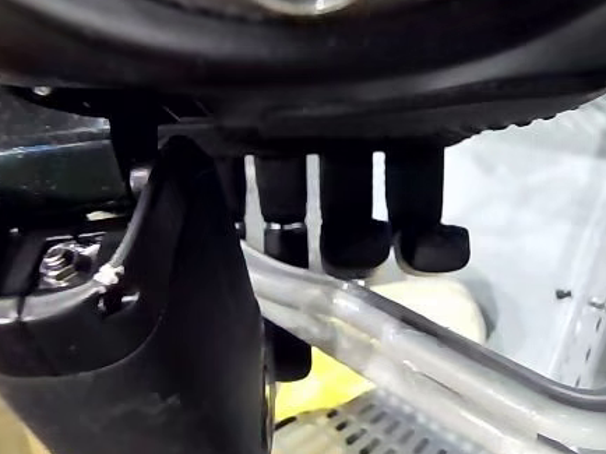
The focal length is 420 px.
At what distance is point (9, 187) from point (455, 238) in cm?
10.9

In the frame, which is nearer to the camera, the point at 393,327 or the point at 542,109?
the point at 542,109

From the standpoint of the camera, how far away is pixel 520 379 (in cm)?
11.2

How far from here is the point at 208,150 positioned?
0.083 meters

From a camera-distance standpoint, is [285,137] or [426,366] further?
[426,366]

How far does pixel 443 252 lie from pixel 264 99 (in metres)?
0.083

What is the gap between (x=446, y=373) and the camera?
11.1cm

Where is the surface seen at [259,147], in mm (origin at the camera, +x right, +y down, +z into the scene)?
(-9, -16, 83)

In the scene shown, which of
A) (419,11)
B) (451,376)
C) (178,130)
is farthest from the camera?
(451,376)

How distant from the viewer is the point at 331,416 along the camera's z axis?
29.5 centimetres

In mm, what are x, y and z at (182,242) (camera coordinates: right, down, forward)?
(-19, 2, 64)

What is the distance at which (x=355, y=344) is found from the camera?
121 mm

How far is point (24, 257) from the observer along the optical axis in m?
0.058

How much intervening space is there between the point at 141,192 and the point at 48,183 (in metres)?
0.014

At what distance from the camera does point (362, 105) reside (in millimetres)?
61

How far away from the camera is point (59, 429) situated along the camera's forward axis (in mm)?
61

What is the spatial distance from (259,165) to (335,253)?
0.119ft

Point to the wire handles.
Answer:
(440, 377)
